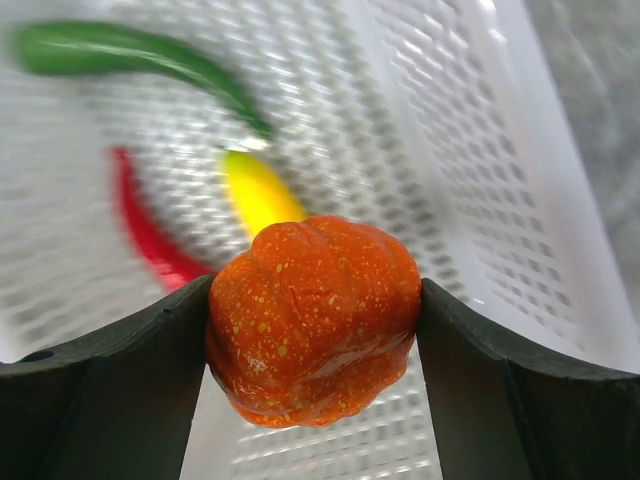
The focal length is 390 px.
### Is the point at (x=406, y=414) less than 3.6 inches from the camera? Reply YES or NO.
NO.

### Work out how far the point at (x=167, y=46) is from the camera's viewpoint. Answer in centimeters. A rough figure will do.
About 21 centimeters from the camera.

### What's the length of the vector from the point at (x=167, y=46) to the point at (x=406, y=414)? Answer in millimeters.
I get 242 millimeters.

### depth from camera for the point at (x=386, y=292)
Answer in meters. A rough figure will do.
It's roughly 0.12 meters from the lens.

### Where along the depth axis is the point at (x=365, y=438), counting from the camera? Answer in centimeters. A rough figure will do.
The depth is 22 centimeters.

